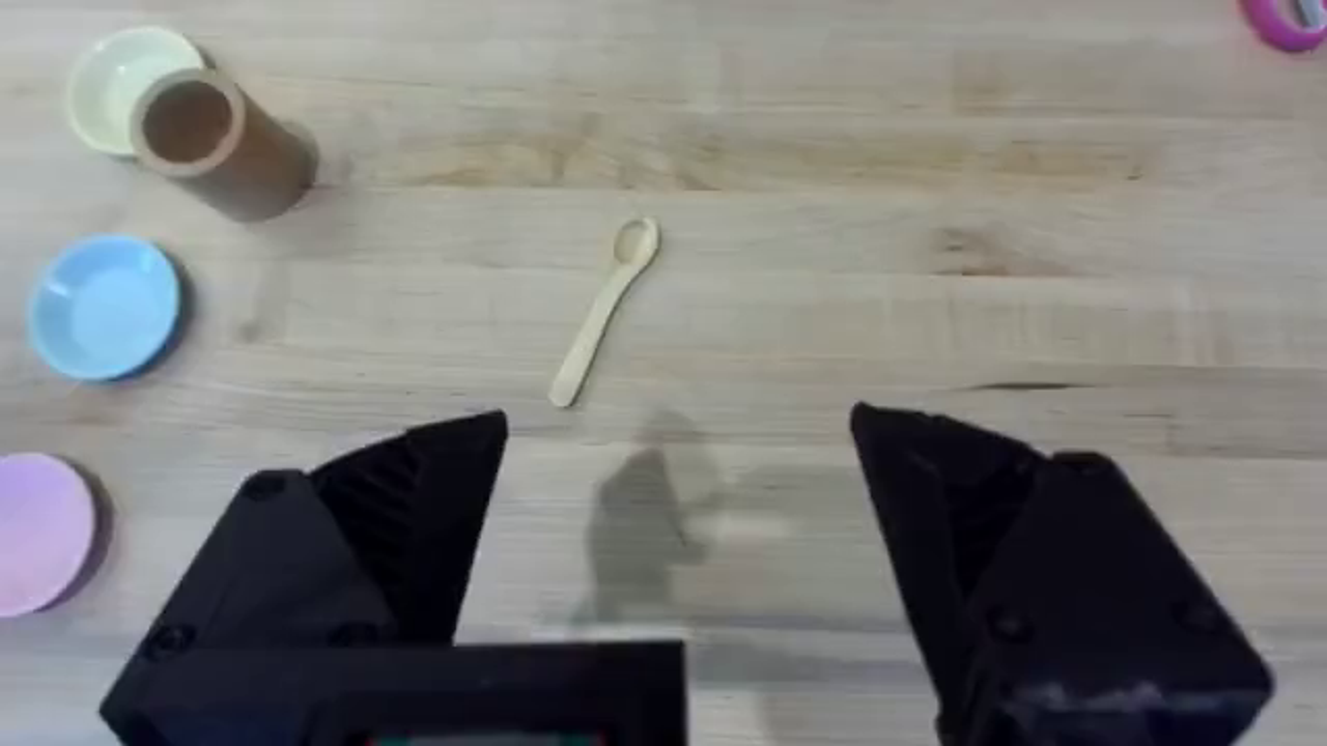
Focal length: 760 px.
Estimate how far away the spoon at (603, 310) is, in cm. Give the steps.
Real size: about 11.2 cm
Edge pixels: (555, 406), (650, 217)
Size in the image = sqrt((650 - 555)^2 + (406 - 217)^2) = 212 px
Depth = focal length * real size / size in the image = 760 * 11.2 / 212 = 40.2 cm
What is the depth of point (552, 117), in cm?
42.3
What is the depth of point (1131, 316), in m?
0.387
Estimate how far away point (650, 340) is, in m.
0.394
